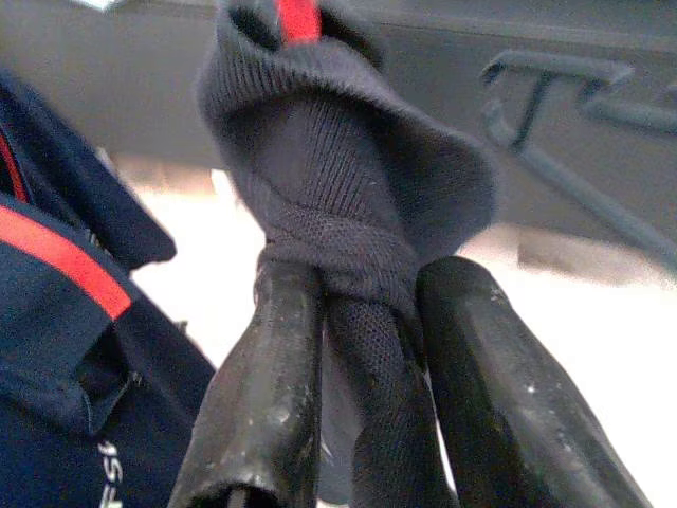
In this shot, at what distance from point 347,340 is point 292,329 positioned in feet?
0.061

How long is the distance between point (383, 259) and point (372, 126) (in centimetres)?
2.9

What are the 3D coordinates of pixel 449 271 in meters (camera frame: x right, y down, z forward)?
(0.020, 0.003, 0.082)

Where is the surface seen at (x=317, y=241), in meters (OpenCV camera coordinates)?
(-0.005, -0.002, 0.084)

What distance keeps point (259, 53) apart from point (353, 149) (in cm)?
2.6

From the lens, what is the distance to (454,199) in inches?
4.14

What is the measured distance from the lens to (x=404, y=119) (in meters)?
0.090

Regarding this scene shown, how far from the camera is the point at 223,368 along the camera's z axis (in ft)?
0.205

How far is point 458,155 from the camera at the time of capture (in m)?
0.096

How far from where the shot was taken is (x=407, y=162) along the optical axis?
0.099 metres

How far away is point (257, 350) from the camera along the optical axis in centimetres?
6.1

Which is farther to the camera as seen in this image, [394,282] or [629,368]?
[629,368]

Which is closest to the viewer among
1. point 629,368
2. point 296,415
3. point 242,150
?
point 296,415

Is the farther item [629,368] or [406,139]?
[629,368]

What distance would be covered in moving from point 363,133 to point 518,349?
0.051 m

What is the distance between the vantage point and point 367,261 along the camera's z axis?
0.267ft

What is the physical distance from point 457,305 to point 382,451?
2.9 centimetres

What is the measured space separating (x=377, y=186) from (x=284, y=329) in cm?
3.7

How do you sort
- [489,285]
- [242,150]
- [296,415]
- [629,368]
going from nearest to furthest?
[296,415] < [489,285] < [242,150] < [629,368]

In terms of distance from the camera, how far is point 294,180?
90 millimetres

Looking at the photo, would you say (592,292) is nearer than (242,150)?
No

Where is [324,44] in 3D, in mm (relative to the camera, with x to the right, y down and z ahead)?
(-4, -46, 94)

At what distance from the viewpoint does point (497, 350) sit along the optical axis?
6.2cm
